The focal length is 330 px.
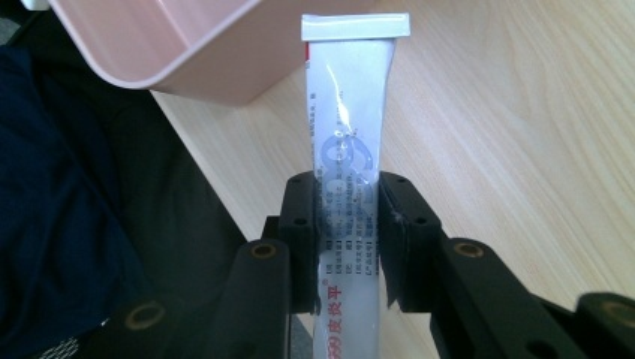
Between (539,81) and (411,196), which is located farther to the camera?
(539,81)

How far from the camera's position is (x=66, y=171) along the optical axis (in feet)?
1.052

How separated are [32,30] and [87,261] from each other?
0.361m

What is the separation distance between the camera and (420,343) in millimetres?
272

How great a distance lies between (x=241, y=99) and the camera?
9.71 inches

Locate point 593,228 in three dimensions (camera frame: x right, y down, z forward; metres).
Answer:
(0.207, 0.037, 0.242)

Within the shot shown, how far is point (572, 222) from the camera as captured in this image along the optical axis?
24.3 cm

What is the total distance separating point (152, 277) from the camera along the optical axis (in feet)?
1.137

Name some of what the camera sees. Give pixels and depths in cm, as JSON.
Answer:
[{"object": "tube", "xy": [349, 141], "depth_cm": 8.9}]

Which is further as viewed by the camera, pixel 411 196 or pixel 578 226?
pixel 578 226

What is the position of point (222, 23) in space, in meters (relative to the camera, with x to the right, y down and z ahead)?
(-0.040, -0.066, 0.137)

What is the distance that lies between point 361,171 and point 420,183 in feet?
0.595

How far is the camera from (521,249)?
251mm

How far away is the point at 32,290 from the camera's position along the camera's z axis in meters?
0.324

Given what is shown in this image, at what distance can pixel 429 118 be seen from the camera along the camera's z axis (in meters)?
0.250

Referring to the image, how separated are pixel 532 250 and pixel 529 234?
0.044ft

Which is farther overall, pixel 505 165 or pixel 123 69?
pixel 505 165

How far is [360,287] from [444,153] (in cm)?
18.9
